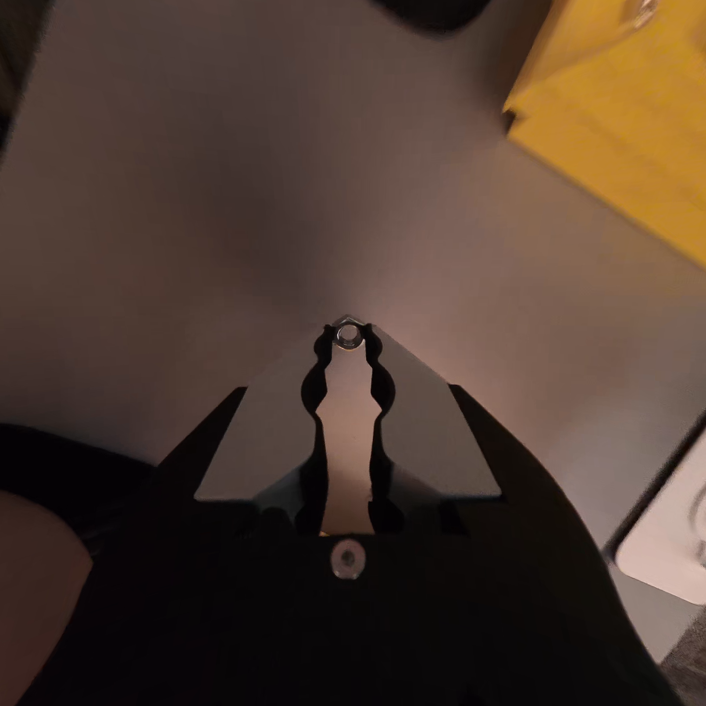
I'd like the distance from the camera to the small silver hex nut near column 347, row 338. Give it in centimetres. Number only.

15

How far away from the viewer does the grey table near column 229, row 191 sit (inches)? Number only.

8

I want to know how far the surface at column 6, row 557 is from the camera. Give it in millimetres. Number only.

212

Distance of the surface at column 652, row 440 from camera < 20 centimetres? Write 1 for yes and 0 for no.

0

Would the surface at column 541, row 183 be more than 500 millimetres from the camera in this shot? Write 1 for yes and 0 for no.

0

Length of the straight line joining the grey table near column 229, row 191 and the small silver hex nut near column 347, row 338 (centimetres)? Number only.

14

